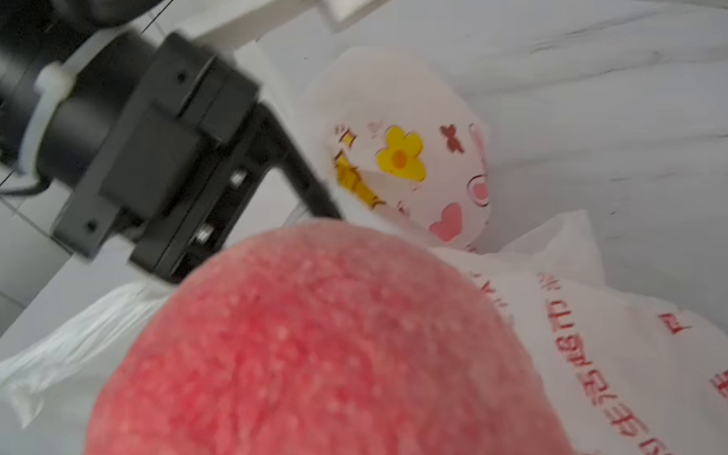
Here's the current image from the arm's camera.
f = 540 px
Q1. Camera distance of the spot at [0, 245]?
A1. 59.8 cm

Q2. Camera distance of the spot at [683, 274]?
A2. 39.4 cm

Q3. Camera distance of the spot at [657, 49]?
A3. 50.8 cm

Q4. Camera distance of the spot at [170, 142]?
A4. 15.9 cm

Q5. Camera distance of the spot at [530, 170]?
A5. 48.4 cm

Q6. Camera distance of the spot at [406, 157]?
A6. 39.4 cm

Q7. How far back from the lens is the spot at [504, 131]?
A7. 51.7 cm

